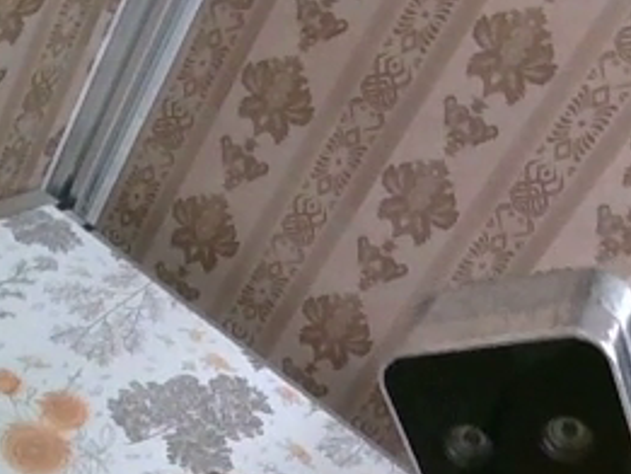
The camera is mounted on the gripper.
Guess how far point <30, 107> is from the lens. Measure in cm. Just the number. 74.8
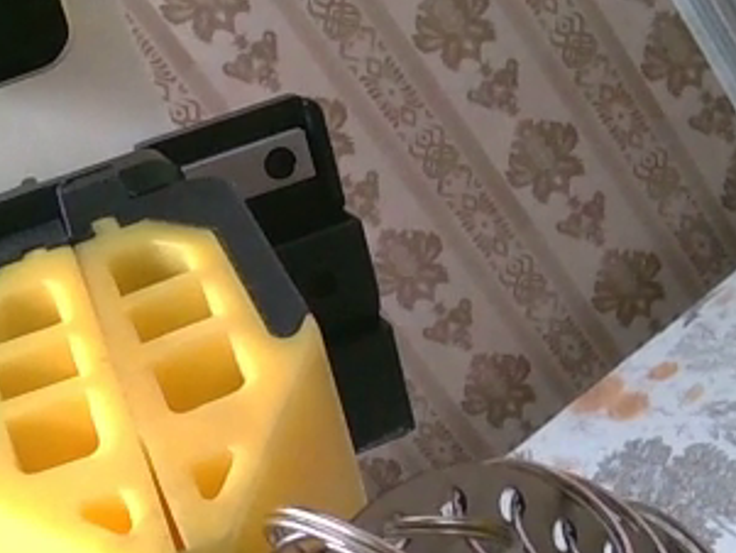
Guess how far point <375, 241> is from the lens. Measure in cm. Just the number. 78.8
